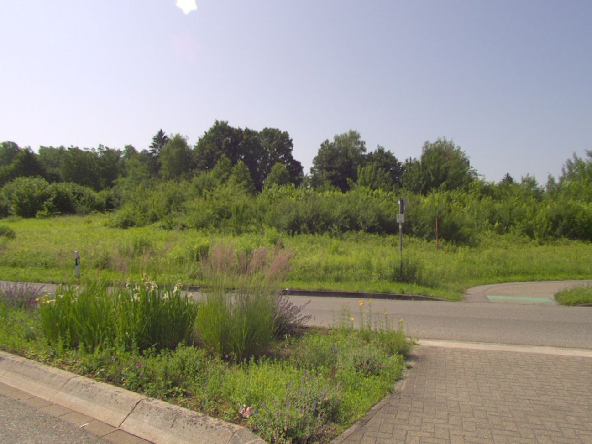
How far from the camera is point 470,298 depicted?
11.9 metres

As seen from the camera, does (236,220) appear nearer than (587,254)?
No

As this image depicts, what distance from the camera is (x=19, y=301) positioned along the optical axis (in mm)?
7896

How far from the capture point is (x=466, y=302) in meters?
11.3

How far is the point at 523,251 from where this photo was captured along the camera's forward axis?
22586 mm

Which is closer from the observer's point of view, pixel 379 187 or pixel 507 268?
pixel 507 268

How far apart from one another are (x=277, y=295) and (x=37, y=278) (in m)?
9.30

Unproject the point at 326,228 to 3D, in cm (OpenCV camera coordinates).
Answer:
(168, 35, 2513)

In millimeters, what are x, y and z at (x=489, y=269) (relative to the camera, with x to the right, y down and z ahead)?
(7275, 1749, 17105)

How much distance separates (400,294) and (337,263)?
343 cm

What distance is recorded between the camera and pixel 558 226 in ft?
83.3

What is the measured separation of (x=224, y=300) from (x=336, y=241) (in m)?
12.4

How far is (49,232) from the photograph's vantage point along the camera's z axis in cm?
3369

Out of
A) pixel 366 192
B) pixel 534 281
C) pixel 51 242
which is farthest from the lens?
pixel 366 192

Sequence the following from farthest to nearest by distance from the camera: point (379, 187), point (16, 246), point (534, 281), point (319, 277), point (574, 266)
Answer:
point (379, 187) → point (16, 246) → point (574, 266) → point (534, 281) → point (319, 277)

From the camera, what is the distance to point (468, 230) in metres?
25.4

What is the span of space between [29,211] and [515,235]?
1656 inches

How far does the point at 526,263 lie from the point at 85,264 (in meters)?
17.7

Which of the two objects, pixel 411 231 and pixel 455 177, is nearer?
pixel 411 231

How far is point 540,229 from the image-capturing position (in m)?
24.4

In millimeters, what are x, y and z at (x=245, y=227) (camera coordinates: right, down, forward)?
(-3356, 319, 30458)

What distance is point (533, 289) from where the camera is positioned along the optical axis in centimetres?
1439

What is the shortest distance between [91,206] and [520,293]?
4765 cm
